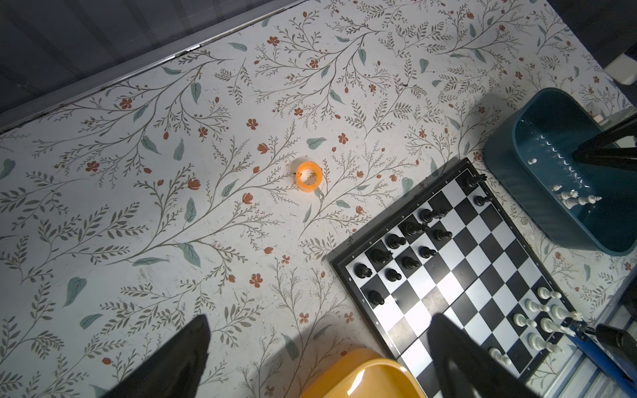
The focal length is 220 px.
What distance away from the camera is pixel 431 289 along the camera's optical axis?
12.48 inches

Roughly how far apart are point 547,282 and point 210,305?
0.500 metres

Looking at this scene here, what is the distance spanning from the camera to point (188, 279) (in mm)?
286

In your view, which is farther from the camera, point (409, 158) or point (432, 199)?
point (409, 158)

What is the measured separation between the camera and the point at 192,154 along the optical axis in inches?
12.49

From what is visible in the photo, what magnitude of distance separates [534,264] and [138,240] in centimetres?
57.7

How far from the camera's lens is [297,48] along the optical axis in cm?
37.8

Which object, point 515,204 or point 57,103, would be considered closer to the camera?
point 57,103

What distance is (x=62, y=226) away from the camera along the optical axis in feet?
0.903

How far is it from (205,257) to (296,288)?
12.6 centimetres

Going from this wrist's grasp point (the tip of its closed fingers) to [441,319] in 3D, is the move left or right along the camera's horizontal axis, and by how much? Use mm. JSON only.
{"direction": "right", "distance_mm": 49}

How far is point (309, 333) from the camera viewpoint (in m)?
0.296

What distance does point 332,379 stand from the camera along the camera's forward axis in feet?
0.815

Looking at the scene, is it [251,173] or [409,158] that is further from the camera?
[409,158]

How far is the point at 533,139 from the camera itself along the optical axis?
16.41 inches

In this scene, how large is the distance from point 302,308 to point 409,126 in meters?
0.320

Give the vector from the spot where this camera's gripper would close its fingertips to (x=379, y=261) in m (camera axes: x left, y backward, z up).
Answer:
(-0.083, -0.211, -0.028)

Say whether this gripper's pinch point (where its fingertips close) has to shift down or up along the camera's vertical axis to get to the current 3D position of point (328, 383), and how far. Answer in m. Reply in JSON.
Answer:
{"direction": "down", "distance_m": 0.140}

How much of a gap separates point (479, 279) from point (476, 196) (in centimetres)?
12.0

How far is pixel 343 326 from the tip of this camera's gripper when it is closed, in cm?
24.1

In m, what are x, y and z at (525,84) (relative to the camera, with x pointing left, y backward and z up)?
(-0.413, -0.446, 0.214)

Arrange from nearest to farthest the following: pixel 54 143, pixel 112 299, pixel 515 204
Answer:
1. pixel 112 299
2. pixel 54 143
3. pixel 515 204

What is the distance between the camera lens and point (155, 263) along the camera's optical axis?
11.18 inches

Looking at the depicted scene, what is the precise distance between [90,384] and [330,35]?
560 millimetres

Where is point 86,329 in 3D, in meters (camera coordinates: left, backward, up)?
(0.270, -0.260, -0.142)

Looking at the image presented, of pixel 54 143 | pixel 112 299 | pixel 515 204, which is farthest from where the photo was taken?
pixel 515 204

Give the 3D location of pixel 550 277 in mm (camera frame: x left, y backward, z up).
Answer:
(-365, -352, -116)
